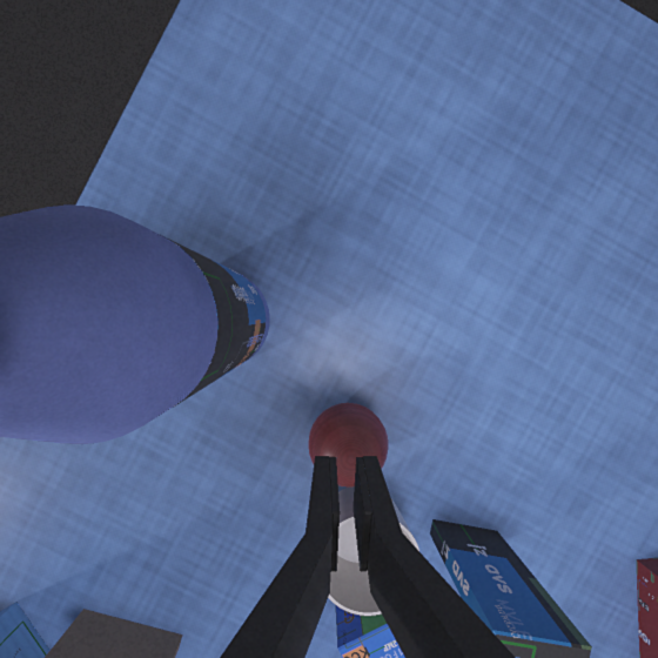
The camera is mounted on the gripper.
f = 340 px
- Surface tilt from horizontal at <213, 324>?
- About 90 deg.
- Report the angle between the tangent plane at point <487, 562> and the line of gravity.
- About 0 deg.
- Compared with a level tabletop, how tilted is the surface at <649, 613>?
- About 90 deg.
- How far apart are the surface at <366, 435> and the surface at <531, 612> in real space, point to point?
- About 10.1 centimeters.
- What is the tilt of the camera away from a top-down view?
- About 3 deg.
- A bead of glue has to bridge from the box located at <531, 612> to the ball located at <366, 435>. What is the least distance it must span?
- About 5.6 centimeters.
